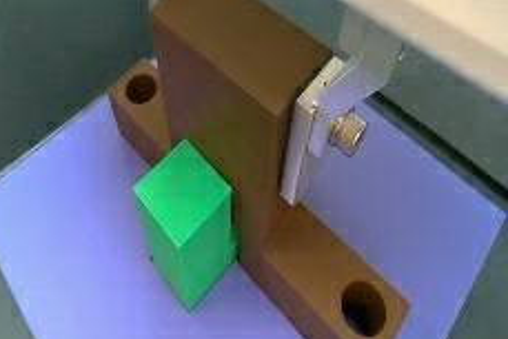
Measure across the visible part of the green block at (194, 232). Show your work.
Real size ≈ 6.3 cm
Edges: (144, 177), (228, 269)
Size in pixels = √((228 − 144)² + (269 − 177)²) = 125 px
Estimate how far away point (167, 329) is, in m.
0.17
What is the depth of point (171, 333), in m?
0.17
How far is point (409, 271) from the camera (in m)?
0.19
